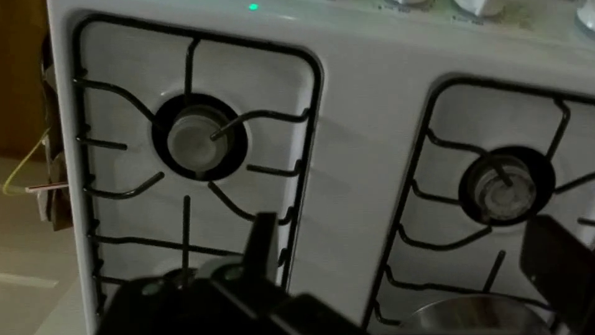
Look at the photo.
closer to camera: pixel 362,80 or pixel 498,230?
=> pixel 362,80
what depth is pixel 429,55 at
I need it in inches. Roughly is fine. Digits only.
=> 16
Pixel 429,55 and pixel 498,230: distance in inches? Roughly is fine. Digits only.
=> 8
How far is pixel 98,259 from me, looking through this camera in inches? Roughly is fine. Digits only.
=> 21
What's the camera depth reading for pixel 37,265 in inches? Roughly is fine. Digits only.
=> 43
